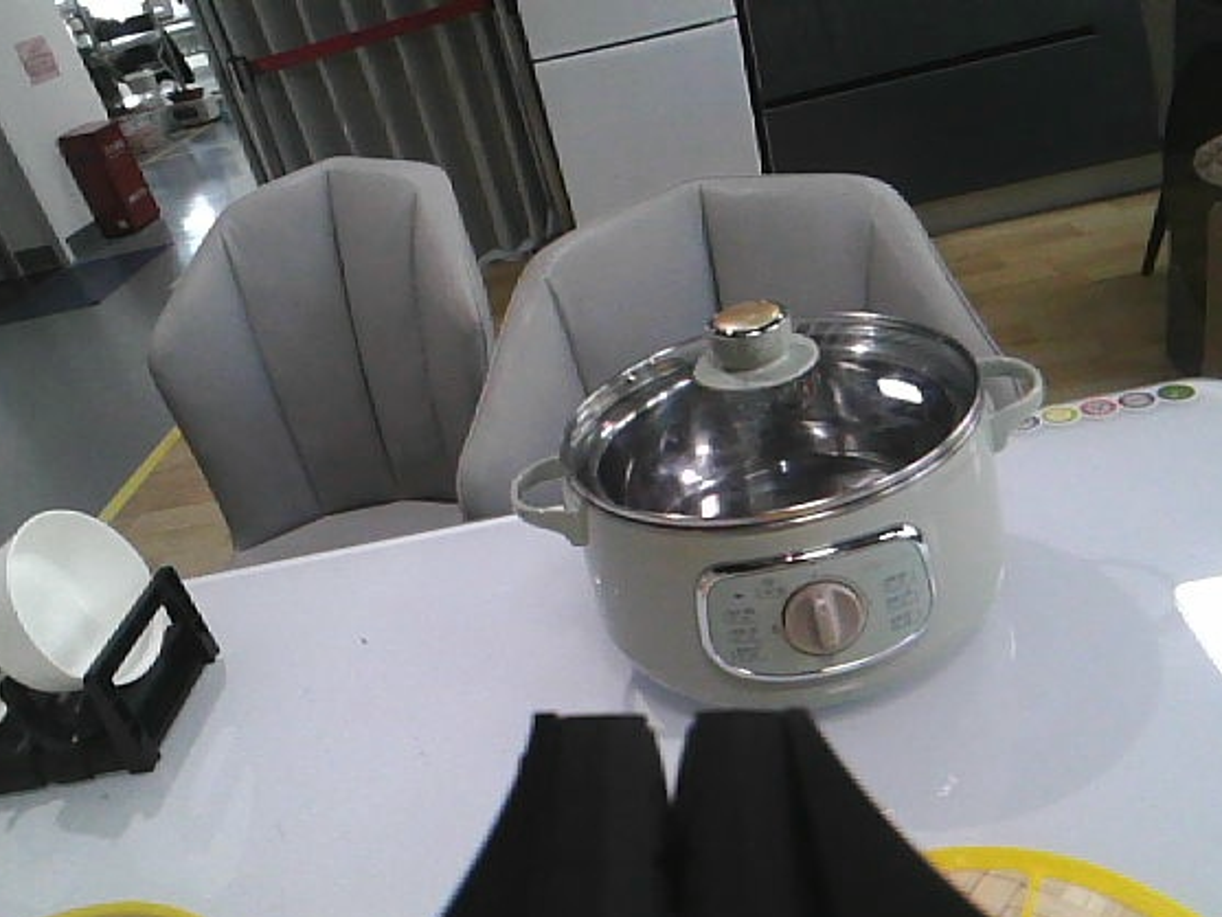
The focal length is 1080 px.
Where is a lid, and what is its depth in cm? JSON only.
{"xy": [757, 422], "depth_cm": 58.0}
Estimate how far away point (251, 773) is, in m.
0.67
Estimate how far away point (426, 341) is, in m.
1.43
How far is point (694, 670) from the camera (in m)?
0.58
